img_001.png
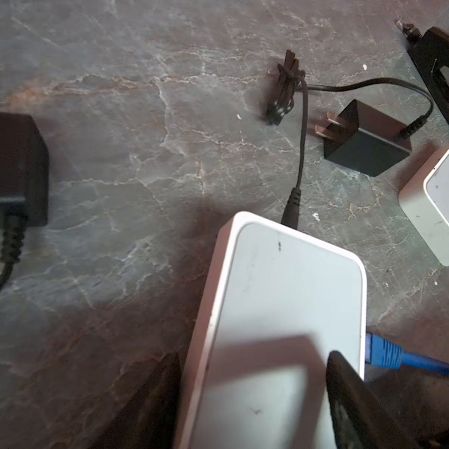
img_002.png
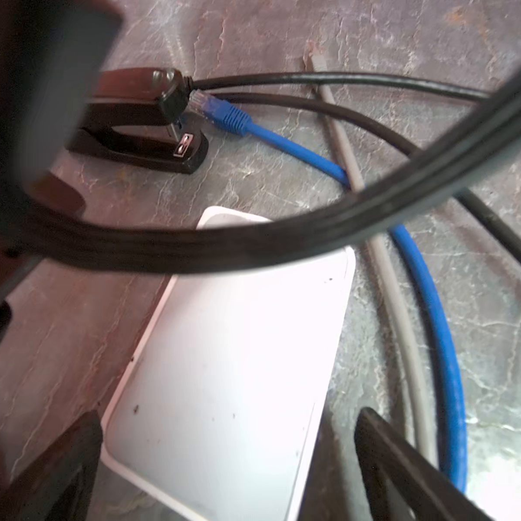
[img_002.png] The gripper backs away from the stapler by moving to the right.
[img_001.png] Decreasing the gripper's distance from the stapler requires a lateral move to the right.
